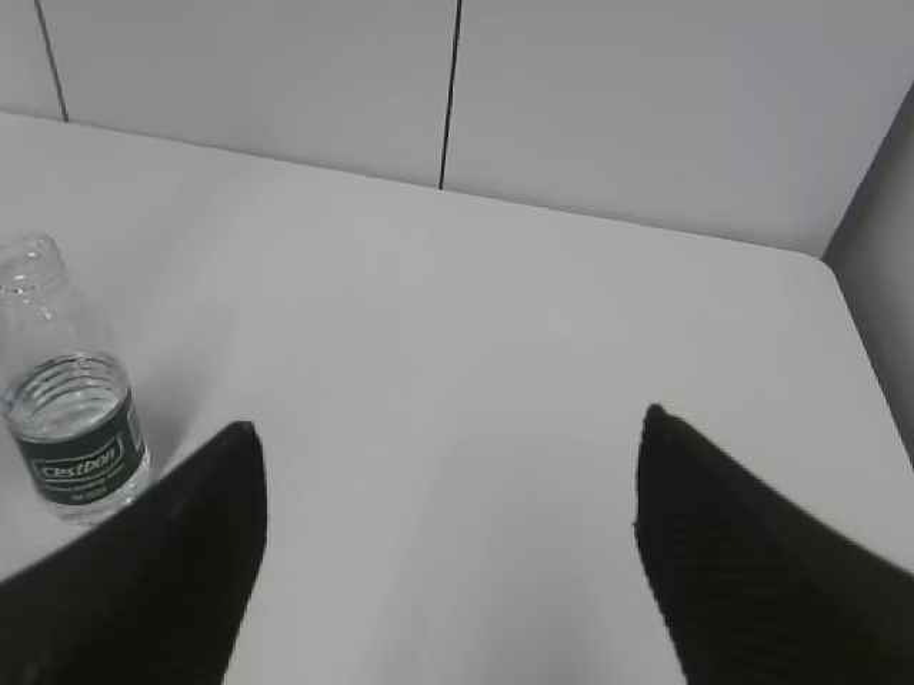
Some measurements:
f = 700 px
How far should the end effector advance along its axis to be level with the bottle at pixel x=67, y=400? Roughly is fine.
~20 centimetres
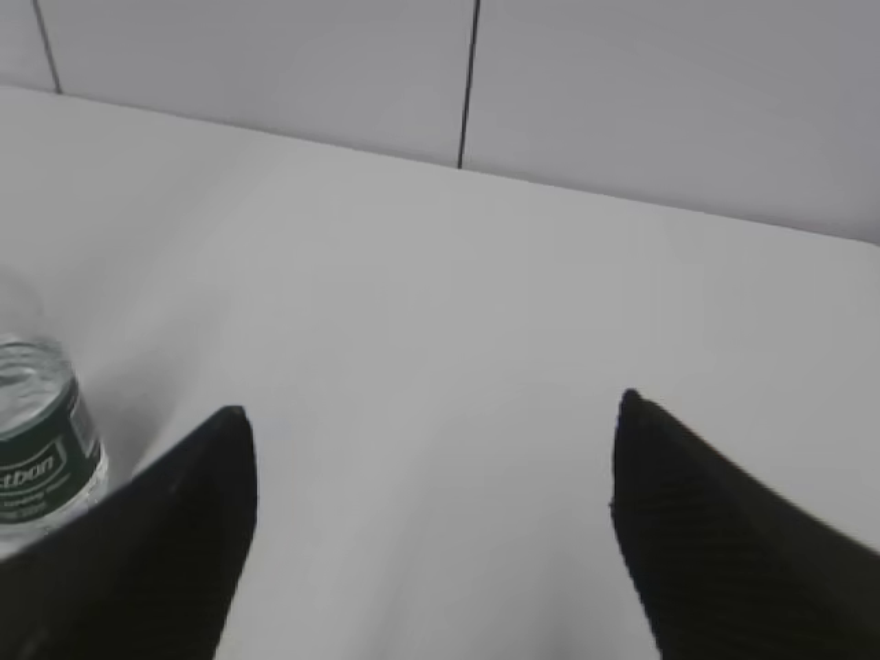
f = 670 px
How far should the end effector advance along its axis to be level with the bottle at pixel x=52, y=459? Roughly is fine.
~13 centimetres
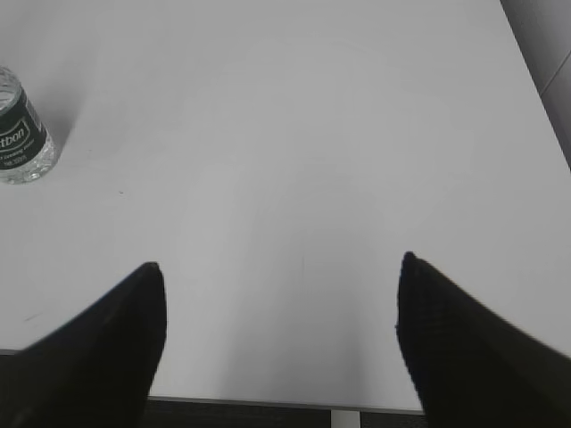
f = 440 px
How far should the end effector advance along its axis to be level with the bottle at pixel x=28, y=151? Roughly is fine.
~25 centimetres
